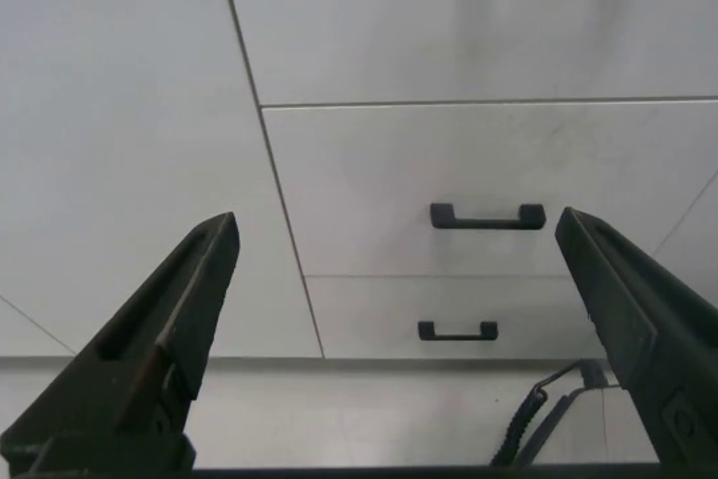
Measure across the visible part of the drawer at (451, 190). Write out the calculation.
Actual size ≈ 38.0 cm
Edge pixels: (283, 193), (703, 186)
Size in pixels = √((703 − 283)² + (193 − 186)²) = 420 px
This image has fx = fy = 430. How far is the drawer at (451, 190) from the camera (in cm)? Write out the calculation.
Depth = focal length × actual size / size in pixels = 430 × 38.0 / 420 = 38.9 cm
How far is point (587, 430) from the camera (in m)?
0.452
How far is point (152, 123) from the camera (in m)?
0.336
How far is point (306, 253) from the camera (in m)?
0.468
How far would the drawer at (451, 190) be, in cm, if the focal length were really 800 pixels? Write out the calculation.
Depth = focal length × actual size / size in pixels = 800 × 38.0 / 420 = 72.4 cm
